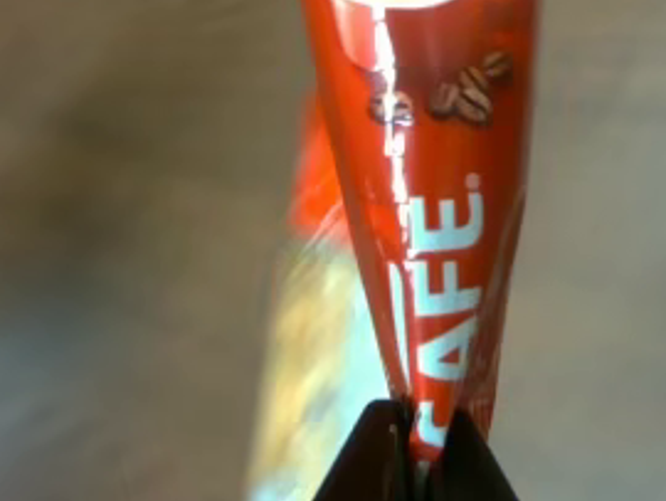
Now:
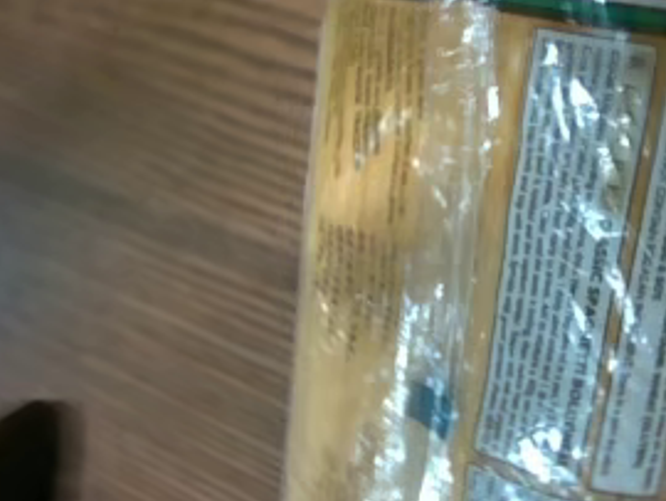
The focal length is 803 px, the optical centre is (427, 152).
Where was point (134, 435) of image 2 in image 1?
[223, 402]
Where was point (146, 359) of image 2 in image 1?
[234, 361]
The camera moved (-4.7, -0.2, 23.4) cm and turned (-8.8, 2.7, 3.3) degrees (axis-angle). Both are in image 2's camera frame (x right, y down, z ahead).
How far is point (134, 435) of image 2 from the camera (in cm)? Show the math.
Match in image 1: (223, 402)
Lens distortion: small
Without the rotation = (223, 402) rotated by (8.8, -2.7, -3.3) degrees = (201, 286)
Parallax in y = 286 - 435 = -149 px
Pixels from centre = 286 - 152 = 134 px
Depth = (focal length * move down - pixels from centre * move ahead) / parallax = (803 * (-0.2) - 134 * 23.4) / (-149) = (-160.6 - 3135.6) / (-149) = -3296.2 / (-149) = 22.1 cm
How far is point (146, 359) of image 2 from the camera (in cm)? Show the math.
Match in image 1: (234, 361)
Lens distortion: small
Without the rotation = (234, 361) rotated by (8.8, -2.7, -3.3) degrees = (208, 247)
Parallax in y = 247 - 359 = -112 px
Pixels from centre = 247 - 152 = 95 px
Depth = (focal length * move down - pixels from centre * move ahead) / parallax = (803 * (-0.2) - 95 * 23.4) / (-112) = (-160.6 - 2223) / (-112) = -2383.6 / (-112) = 21.3 cm
